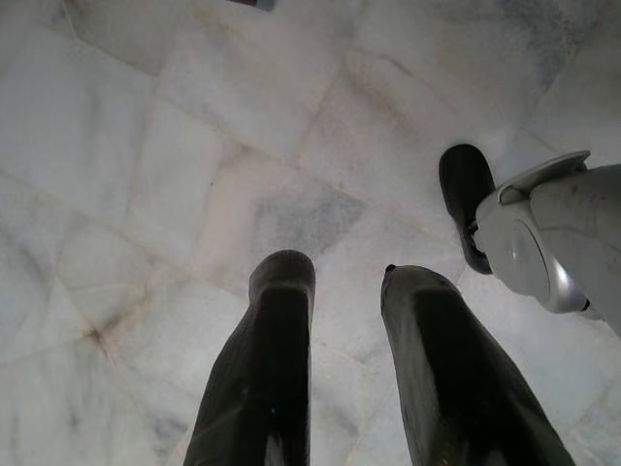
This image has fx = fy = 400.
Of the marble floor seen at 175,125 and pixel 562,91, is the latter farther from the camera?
nope
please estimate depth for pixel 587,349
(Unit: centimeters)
approximately 60.7 centimeters
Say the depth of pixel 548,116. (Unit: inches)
approximately 22.2 inches
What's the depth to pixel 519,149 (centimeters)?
approximately 57.7 centimeters
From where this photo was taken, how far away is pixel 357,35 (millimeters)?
approximately 592 millimeters
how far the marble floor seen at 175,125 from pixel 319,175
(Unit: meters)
approximately 0.262 meters
